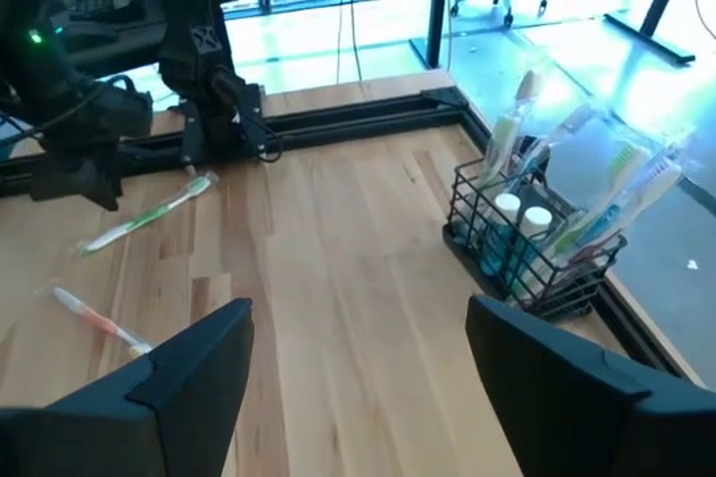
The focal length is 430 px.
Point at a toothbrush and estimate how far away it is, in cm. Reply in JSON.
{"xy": [202, 183], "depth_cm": 60.4}
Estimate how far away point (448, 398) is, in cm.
37.7
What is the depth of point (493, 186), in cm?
40.9
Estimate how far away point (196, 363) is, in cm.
7.1
